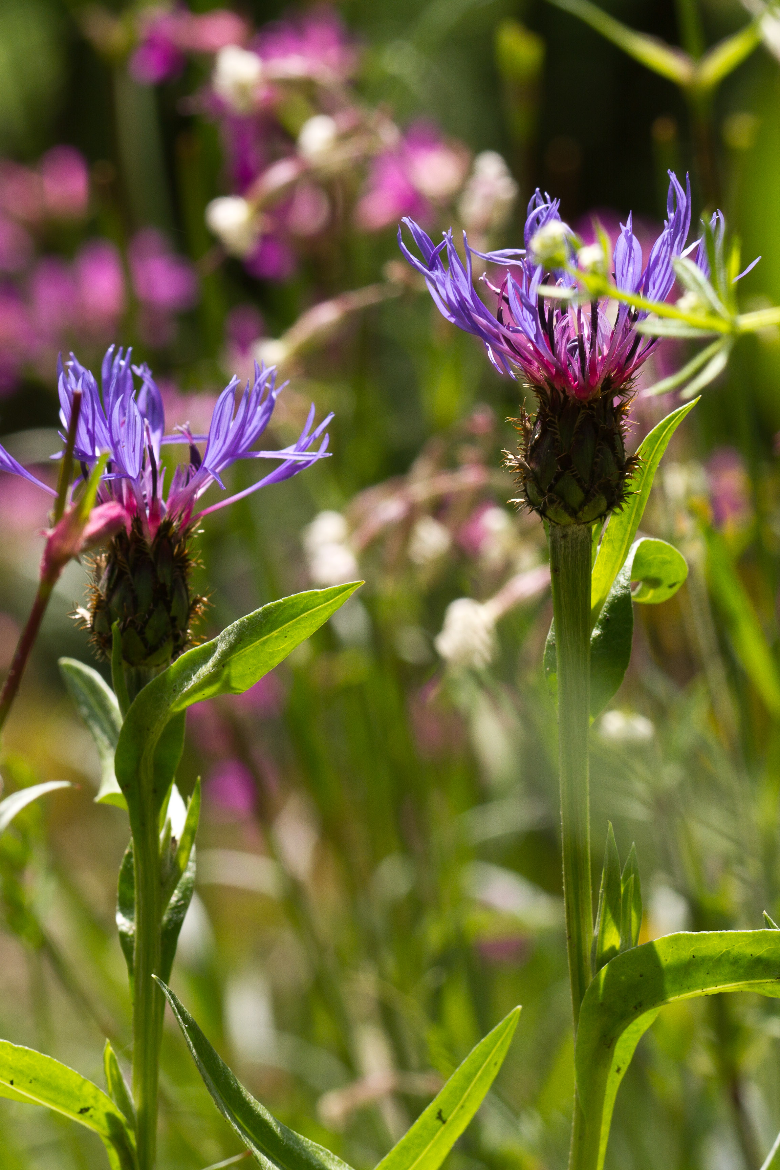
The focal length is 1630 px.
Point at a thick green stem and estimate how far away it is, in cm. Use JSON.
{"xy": [574, 738], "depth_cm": 22.8}
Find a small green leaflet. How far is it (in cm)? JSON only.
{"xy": [208, 682], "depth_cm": 22.6}
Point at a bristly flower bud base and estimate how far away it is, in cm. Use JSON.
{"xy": [145, 596], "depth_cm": 24.2}
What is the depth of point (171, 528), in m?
0.252
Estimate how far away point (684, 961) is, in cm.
22.1
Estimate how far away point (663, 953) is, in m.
0.221
